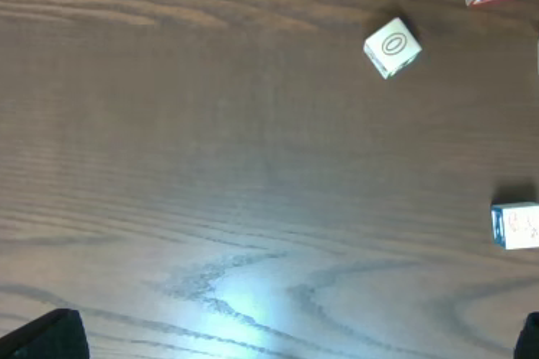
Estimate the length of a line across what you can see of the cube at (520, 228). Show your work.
True size ≈ 3.2 cm
Endpoints: (518, 204), (522, 249)
Size in the image = √((522 − 518)² + (249 − 204)²) = 45 px
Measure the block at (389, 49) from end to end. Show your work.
True size ≈ 3.3 cm
Endpoints: (373, 61), (410, 34)
Size in the image = √((410 − 373)² + (61 − 34)²) = 46 px
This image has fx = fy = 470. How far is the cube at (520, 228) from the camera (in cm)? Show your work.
Distance from the camera = focal length × true size ÷ size in the image = 470 × 3.2 ÷ 45 = 33.4 cm
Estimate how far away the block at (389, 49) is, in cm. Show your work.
Distance from the camera = focal length × true size ÷ size in the image = 470 × 3.3 ÷ 46 = 33.7 cm
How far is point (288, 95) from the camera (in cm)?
38.1
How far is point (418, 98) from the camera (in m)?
0.371
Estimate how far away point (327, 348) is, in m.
0.380
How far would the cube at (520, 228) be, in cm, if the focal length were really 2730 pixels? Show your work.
Distance from the camera = focal length × true size ÷ size in the image = 2730 × 3.2 ÷ 45 = 194.1 cm
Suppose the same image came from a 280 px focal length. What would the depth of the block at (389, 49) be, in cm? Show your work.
Distance from the camera = focal length × true size ÷ size in the image = 280 × 3.3 ÷ 46 = 20.1 cm
